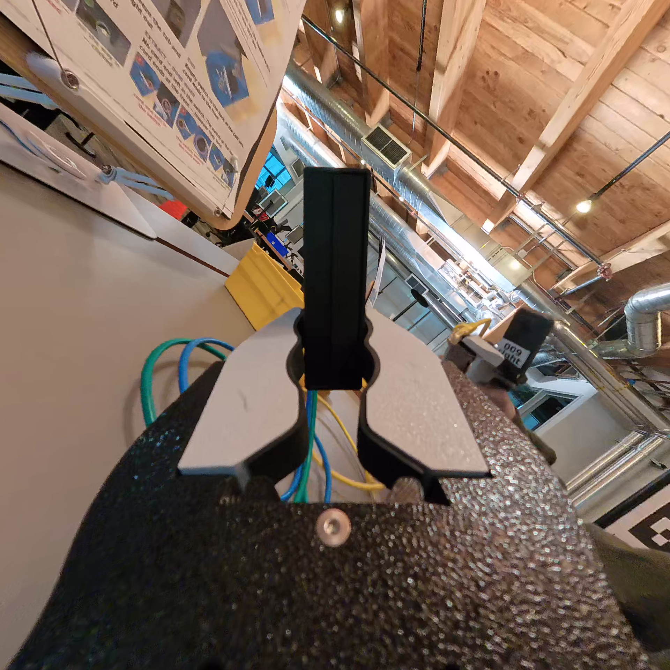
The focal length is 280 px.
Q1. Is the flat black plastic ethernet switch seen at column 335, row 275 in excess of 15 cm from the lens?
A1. no

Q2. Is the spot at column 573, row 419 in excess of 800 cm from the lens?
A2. no

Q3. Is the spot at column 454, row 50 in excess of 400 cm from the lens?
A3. no

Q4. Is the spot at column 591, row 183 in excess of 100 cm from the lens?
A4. yes

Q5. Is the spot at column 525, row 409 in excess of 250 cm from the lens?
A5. yes

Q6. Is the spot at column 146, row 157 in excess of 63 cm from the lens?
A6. no

